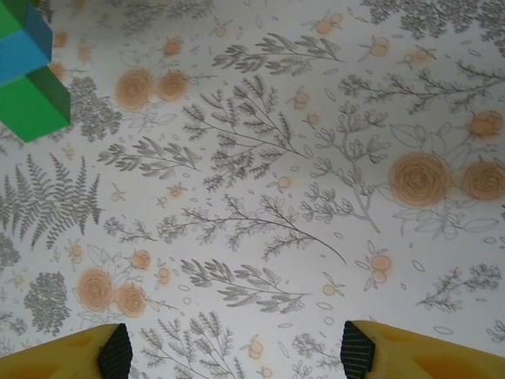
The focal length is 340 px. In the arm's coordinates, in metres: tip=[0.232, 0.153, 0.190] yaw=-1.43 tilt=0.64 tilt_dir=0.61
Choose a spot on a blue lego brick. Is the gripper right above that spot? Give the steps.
Blue lego brick: pixel (23, 51)
Where the gripper would land: (309, 281)
Offset right in the picture ≈ -0.112 m
Offset up in the picture ≈ 0.121 m
Picture right, in the arm's axes = (cos(yaw), sin(yaw)) = (cos(-1.43), sin(-1.43)) = (0.140, -0.990)
Picture up, in the arm's axes = (-sin(yaw), cos(yaw)) = (0.990, 0.140)
Move = offset right × picture right + offset up × picture up = -0.112 × (0.140, -0.990) + 0.121 × (0.990, 0.140) = (0.104, 0.128) m
New position = tip + move = (0.232, 0.153) + (0.104, 0.128) = (0.336, 0.281) m
Distance to move = √(0.104² + 0.128²) = 0.165 m
Lined up (within 0.02 m)? 0.165 ≥ 0.02, so no
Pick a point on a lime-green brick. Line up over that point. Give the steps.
Lime-green brick: pixel (31, 104)
Where the gripper would land: (309, 281)
Offset right in the picture ≈ -0.135 m
Offset up in the picture ≈ 0.108 m
Picture right, in the arm's axes = (cos(yaw), sin(yaw)) = (cos(-1.43), sin(-1.43)) = (0.140, -0.990)
Picture up, in the arm's axes = (-sin(yaw), cos(yaw)) = (0.990, 0.140)
Move = offset right × picture right + offset up × picture up = -0.135 × (0.140, -0.990) + 0.108 × (0.990, 0.140) = (0.088, 0.149) m
New position = tip + move = (0.232, 0.153) + (0.088, 0.149) = (0.320, 0.302) m
Distance to move = √(0.088² + 0.149²) = 0.173 m
Lined up to begin with (within 0.02 m)? 0.173 ≥ 0.02, so no
